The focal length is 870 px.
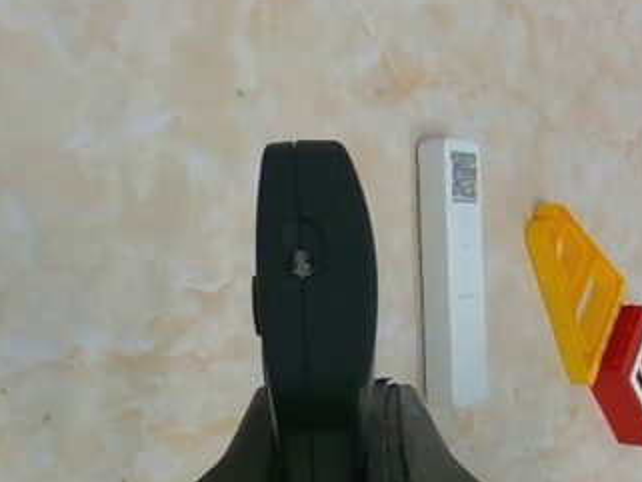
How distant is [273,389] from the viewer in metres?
0.101

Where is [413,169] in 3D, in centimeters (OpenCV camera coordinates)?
(5.2, -4.0, 48.7)

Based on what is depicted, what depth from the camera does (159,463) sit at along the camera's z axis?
13.83 inches

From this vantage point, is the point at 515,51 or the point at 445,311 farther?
the point at 515,51

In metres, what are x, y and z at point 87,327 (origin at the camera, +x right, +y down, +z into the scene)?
(-0.089, 0.033, 0.330)

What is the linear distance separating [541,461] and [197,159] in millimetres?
348

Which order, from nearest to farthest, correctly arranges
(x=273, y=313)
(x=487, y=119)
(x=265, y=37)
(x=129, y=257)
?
(x=273, y=313), (x=129, y=257), (x=265, y=37), (x=487, y=119)

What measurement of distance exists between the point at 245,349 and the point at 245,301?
2.2 centimetres

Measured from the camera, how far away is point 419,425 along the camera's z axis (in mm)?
130

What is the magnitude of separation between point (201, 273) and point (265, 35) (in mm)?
117

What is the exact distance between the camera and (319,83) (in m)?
0.431

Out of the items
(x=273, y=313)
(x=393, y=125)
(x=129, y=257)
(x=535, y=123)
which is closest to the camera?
(x=273, y=313)

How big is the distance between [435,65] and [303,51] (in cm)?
11.2

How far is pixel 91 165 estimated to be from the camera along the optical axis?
1.099 ft

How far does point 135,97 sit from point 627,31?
19.58 inches

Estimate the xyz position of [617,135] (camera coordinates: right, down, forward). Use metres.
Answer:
(0.236, -0.084, 0.687)

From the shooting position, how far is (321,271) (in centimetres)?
10.0

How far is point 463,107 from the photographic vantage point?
1.727 feet

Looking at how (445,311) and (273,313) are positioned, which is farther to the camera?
(445,311)

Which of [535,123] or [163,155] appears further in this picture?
[535,123]

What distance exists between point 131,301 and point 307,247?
25.7 cm

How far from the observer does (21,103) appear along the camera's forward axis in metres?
0.315

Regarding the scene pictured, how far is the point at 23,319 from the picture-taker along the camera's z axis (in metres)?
0.311
